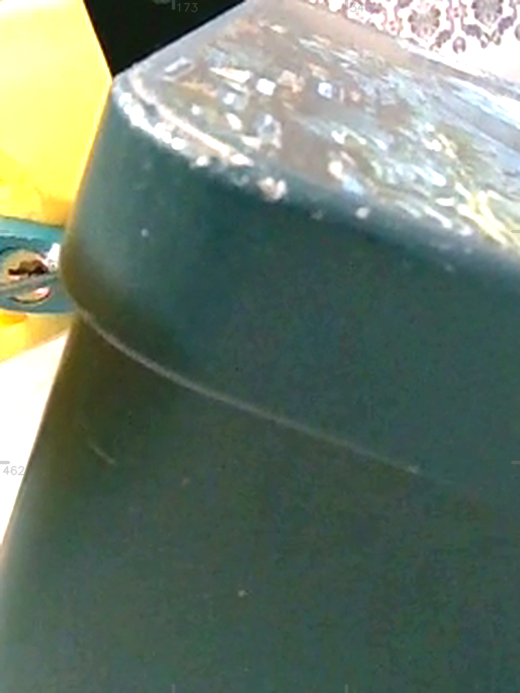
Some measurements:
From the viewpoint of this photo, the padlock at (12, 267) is 11.8 cm away.
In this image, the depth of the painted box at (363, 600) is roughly 7.8 cm.
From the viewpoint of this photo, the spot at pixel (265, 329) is 6.5 cm away.
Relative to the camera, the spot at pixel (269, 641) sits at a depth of 8.2 cm.
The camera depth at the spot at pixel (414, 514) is 7.4 cm.
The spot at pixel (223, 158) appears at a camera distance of 6.2 cm.
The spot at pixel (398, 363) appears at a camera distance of 6.5 cm.
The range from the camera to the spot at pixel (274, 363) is 6.7 cm.
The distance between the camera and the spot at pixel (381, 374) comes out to 6.6 cm.
